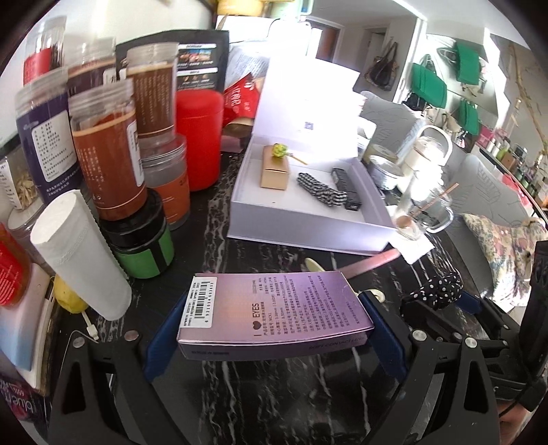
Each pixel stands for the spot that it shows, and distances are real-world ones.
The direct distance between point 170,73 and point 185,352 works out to 23.6 cm.
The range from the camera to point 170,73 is 15.0 cm.
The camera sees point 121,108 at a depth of 10.4 cm.
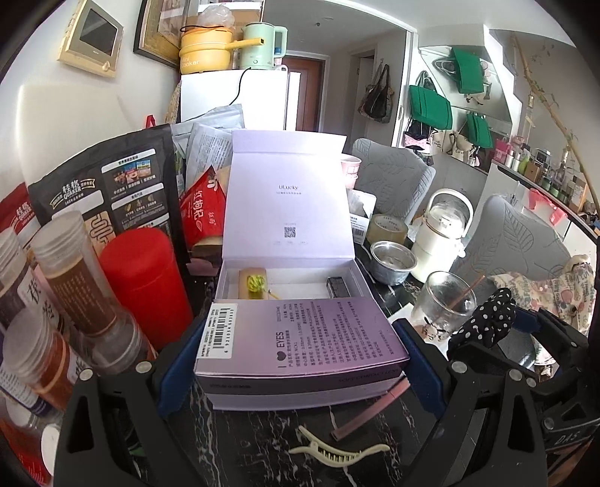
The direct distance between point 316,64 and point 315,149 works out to 373.3 cm.
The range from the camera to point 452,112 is 158.8 cm.
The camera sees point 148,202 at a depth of 27.8 cm.
